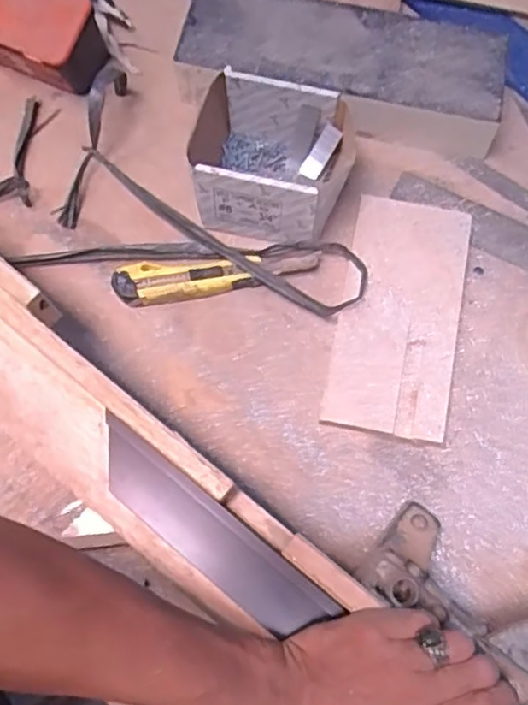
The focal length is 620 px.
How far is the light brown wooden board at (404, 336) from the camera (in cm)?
61.9
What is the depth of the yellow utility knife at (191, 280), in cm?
61.8
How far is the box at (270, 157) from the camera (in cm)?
62.0
